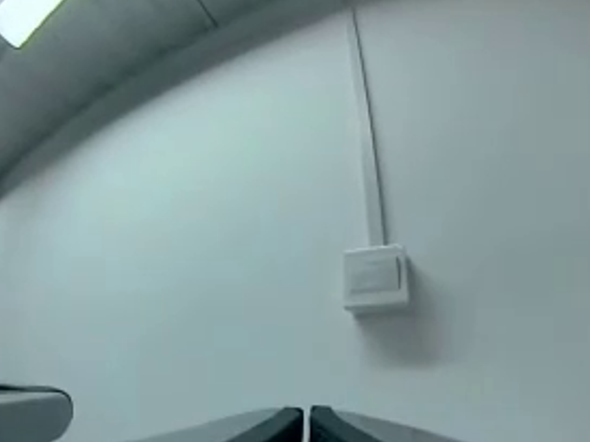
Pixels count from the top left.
Q1. How wide does the hand have to open to take the small switch plate?
a: 13.6cm
b: 22.4cm
c: 8.3cm
d: 36.7cm
A1. c

Q2. The small switch plate — depth?
a: 85.1cm
b: 21.4cm
c: 42.7cm
d: 169.6cm
A2. c

